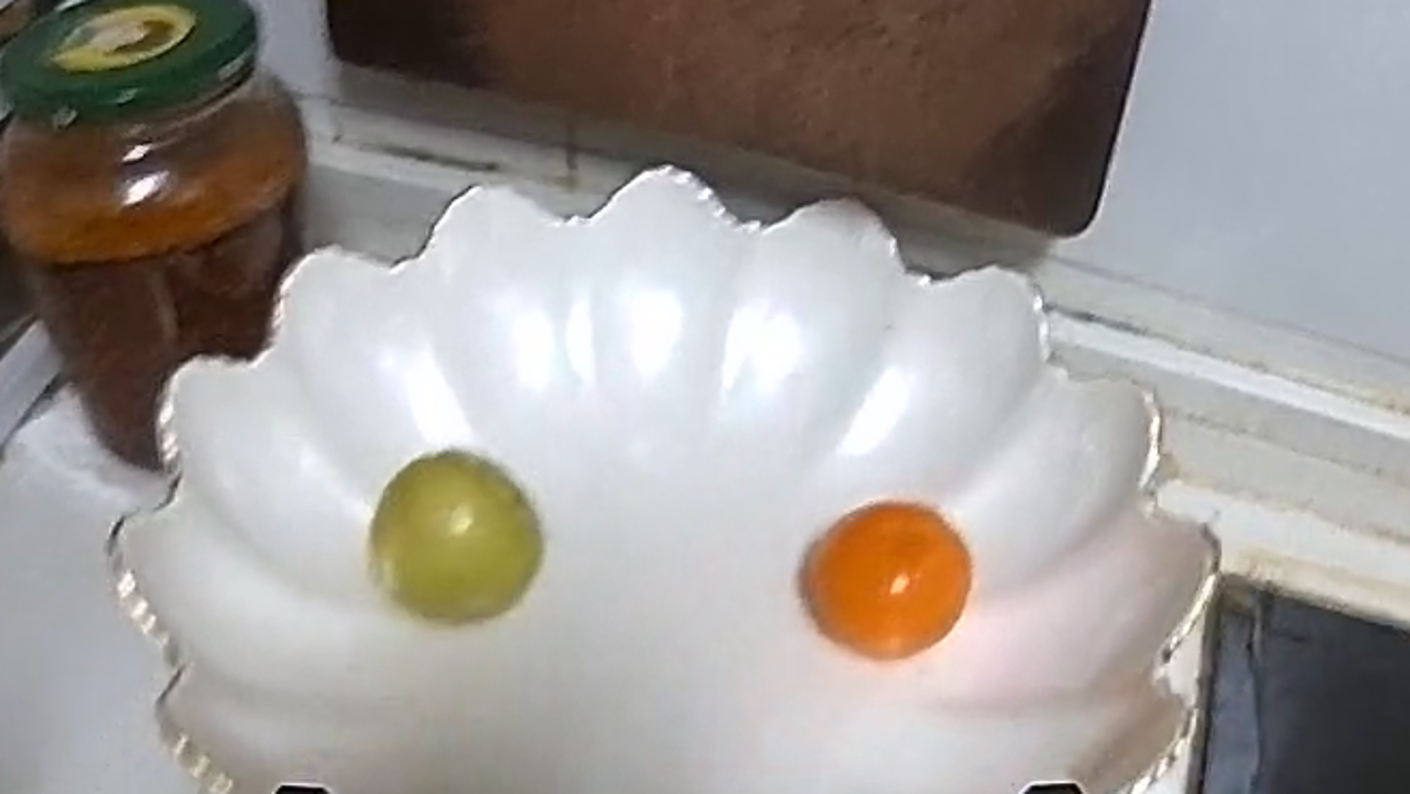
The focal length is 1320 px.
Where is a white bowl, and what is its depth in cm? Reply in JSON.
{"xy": [660, 354], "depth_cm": 43.8}
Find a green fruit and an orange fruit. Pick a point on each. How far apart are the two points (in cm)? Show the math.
Green fruit: pixel (456, 540), depth ≈ 34.4 cm
Orange fruit: pixel (884, 578), depth ≈ 35.3 cm
Difference in the image plane ≈ 11.4 cm
Depth difference = 35.3 − 34.4 = 0.9 cm
Distance = √(difference in the image plane² + depth difference²) = √(11.4² + 0.9²) = 11.4 cm
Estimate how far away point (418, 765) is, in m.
0.333
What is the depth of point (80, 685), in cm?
35.7
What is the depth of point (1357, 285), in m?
0.388
